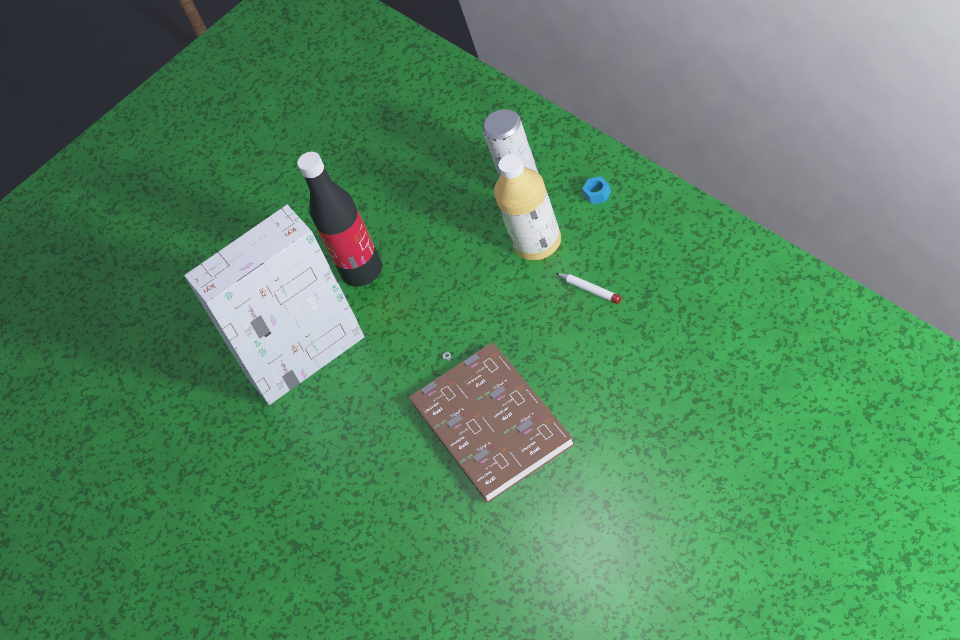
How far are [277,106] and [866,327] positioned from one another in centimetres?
98.4

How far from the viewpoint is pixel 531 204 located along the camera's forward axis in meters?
2.30

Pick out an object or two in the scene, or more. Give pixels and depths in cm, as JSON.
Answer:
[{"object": "box", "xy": [276, 304], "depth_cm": 224.6}, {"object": "nut", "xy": [594, 185], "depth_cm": 243.0}]

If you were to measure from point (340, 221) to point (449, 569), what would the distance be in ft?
1.62

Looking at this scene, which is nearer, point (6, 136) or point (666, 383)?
point (666, 383)

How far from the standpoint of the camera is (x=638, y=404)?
2212 mm

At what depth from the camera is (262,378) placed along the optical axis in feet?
7.59

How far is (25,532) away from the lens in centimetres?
232.8

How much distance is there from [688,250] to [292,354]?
53.7 centimetres

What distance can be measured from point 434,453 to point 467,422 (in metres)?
0.06

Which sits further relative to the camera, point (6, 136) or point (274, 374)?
point (6, 136)

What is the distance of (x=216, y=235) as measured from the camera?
2560 mm

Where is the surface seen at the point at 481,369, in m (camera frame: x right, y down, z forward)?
(0.002, 0.064, 2.282)

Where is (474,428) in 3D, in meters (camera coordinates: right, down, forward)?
(-0.007, 0.136, 2.231)

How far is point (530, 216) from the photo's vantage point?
7.604ft

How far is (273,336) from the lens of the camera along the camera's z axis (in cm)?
227.8

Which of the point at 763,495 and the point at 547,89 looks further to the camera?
the point at 547,89

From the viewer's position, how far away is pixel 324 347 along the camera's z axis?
2347mm
